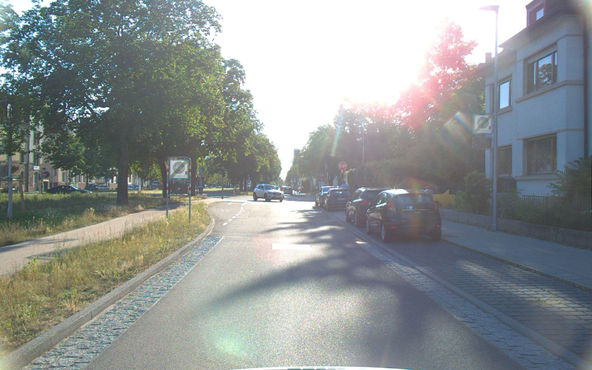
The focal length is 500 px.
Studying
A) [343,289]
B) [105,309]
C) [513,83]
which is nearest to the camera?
[105,309]

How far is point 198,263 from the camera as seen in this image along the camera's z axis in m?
10.0

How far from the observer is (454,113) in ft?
95.0

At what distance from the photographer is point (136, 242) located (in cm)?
1171

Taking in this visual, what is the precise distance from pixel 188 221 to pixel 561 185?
12662mm

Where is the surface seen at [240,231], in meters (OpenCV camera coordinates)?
(-2.07, 1.62, 17.19)

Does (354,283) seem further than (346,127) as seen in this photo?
No

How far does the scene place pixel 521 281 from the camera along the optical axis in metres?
8.34

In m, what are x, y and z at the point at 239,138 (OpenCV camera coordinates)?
(-5.53, -3.73, 44.74)

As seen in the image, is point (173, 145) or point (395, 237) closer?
point (395, 237)

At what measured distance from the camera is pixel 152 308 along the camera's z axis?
6.41 m

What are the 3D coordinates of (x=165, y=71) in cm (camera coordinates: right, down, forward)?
(-659, -513, 2422)

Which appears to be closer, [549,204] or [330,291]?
[330,291]

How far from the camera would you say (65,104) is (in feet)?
84.5

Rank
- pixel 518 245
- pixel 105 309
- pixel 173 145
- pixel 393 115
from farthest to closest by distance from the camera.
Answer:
pixel 393 115 > pixel 173 145 > pixel 518 245 > pixel 105 309

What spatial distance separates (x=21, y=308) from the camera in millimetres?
5978

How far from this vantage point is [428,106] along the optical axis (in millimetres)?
34105

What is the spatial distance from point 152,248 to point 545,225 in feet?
34.2

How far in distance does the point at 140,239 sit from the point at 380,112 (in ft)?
130

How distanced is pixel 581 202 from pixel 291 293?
11297 millimetres

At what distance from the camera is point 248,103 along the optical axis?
144 ft

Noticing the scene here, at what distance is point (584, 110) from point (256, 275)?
13.5 metres

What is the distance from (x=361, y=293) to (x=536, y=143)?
570 inches
